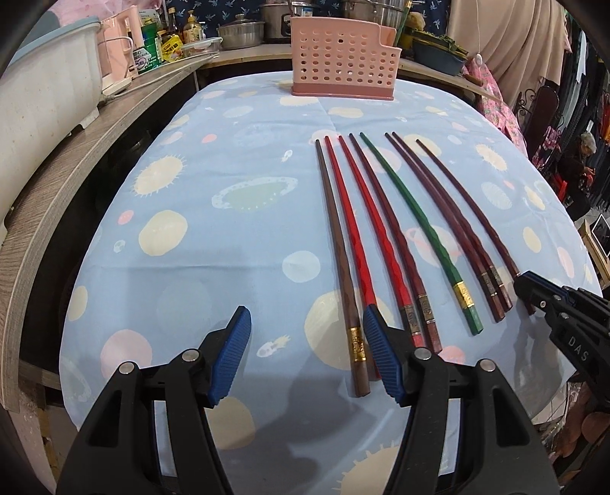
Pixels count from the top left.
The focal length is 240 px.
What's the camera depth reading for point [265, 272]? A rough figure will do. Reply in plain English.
Point [265, 272] appears at a camera distance of 150 millimetres.
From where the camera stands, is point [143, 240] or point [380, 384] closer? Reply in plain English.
For point [143, 240] versus point [380, 384], closer to the camera is point [380, 384].
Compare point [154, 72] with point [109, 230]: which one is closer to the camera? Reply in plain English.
Weighing point [154, 72] against point [109, 230] for camera distance, the nearer is point [109, 230].
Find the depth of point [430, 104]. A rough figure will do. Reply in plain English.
Along the camera's viewing axis, point [430, 104] is 357 millimetres out.
